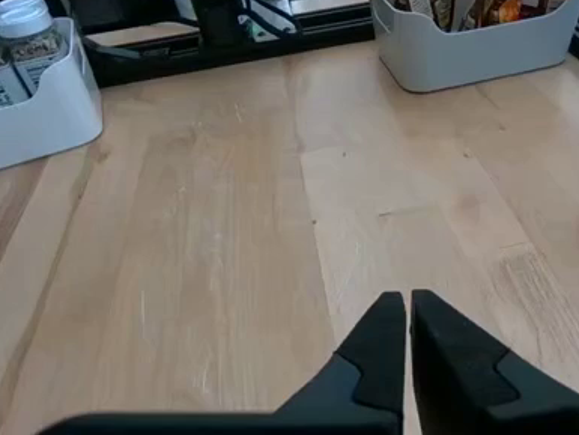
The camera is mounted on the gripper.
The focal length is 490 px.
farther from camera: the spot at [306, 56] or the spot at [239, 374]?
spot at [306, 56]
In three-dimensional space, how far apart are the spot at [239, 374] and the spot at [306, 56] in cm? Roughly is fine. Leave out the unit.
41
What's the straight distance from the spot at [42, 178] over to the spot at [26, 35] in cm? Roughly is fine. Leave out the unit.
13
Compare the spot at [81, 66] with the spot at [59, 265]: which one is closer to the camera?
spot at [59, 265]
